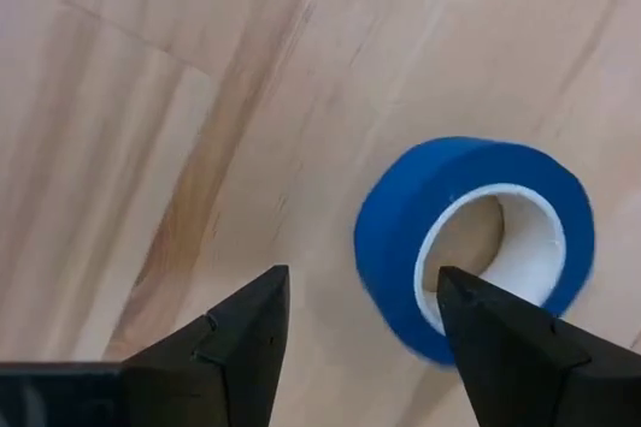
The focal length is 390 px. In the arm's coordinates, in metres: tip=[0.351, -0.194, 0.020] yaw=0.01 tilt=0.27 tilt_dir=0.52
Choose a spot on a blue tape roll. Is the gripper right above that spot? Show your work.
Blue tape roll: pixel (448, 167)
Where the gripper would land: (362, 287)
Error right in the image: about 0.017 m
Error up in the image: about 0.034 m
Image right, in the arm's axes = (cos(yaw), sin(yaw)) = (cos(0.01), sin(0.01)) = (1.000, 0.010)
Image up, in the arm's axes = (-sin(yaw), cos(yaw)) = (-0.010, 1.000)
Move = error right * image right + error up * image up = 0.017 * (1.000, 0.010) + 0.034 * (-0.010, 1.000) = (0.017, 0.034) m
Goal = tip + move = (0.351, -0.194) + (0.017, 0.034) = (0.368, -0.160) m
Length of the move = sqrt(0.017^2 + 0.034^2) = 0.038 m
Lined up (within 0.02 m)? 0.038 >= 0.02, so no
